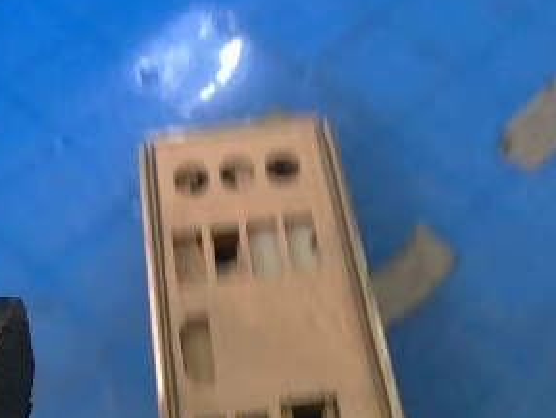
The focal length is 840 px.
(1) Is distance camera to pixel x=195, y=330 smaller than 400 millimeters?
Solution: Yes.
(2) Is distance camera to pixel x=443, y=183 smaller than 300 millimeters?
Solution: Yes.
(3) Is distance camera to pixel x=456, y=31 smaller than 510 millimeters?
Solution: Yes.
(4) Is distance camera to pixel x=360, y=339 smaller than 64 millimeters?
Solution: No.
(5) Is distance camera to pixel x=406, y=349 smaller than 90 millimeters?
Solution: No.
(6) Is distance camera to pixel x=391, y=187 smaller than 100 millimeters?
Solution: No.
(7) Any idea how far pixel x=406, y=349 is from pixel x=360, y=339? Tell me briefly.
Solution: roughly 32 millimeters
